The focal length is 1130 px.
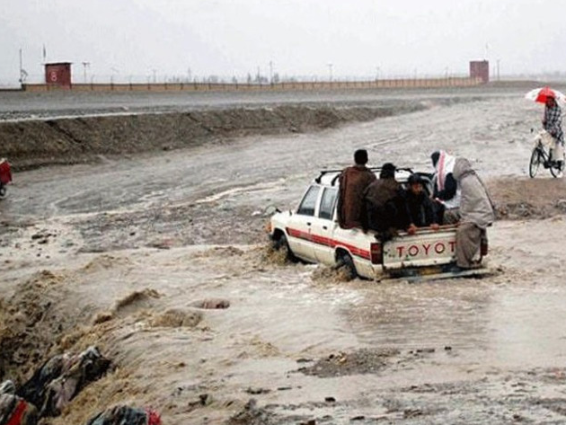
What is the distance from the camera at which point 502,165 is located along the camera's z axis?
34700mm

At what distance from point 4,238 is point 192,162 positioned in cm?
1521

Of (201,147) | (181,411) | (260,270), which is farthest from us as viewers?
(201,147)

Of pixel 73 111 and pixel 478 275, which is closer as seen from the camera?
pixel 478 275

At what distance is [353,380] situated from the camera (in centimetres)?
1051

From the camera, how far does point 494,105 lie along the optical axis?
234 feet

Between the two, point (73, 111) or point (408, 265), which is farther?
point (73, 111)

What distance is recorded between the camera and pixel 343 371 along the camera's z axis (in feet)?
35.7

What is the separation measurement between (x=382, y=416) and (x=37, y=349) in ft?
24.1

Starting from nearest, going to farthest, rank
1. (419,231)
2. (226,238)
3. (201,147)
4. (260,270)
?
(419,231) → (260,270) → (226,238) → (201,147)

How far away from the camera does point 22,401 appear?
11.7 metres

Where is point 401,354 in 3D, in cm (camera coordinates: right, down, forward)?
(120, 145, 1152)

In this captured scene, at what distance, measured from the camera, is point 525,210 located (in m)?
24.0

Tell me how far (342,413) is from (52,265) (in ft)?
37.0

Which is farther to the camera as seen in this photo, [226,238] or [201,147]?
[201,147]

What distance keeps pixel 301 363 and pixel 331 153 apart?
97.8 feet

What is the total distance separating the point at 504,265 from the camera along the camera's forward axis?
58.5ft

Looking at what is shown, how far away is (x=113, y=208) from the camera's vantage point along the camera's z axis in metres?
27.7

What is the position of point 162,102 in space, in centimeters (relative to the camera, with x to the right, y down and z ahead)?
(-652, -591, 6056)

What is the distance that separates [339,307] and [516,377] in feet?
14.1

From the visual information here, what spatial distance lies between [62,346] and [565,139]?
32.1 metres

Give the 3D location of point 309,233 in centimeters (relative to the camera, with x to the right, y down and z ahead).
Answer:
(40, 31, 1717)

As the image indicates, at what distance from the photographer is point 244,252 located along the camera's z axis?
19816mm
